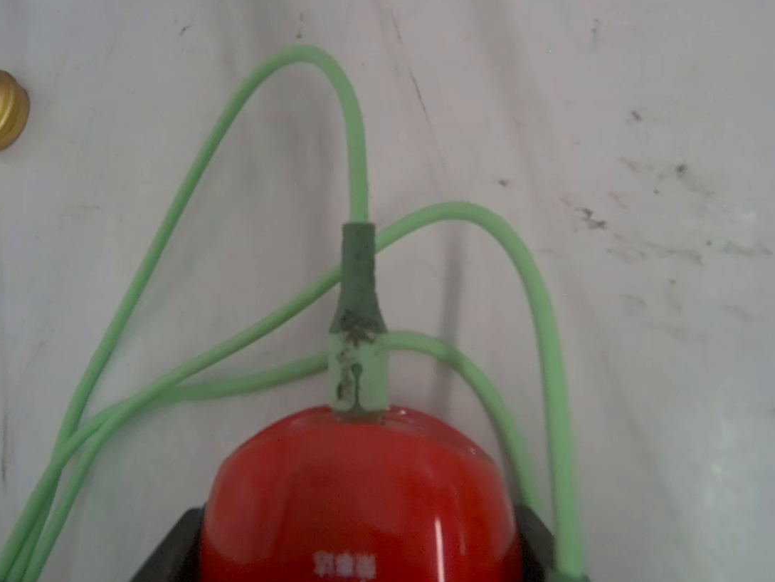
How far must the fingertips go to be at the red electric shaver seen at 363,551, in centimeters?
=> ~3.2 centimeters
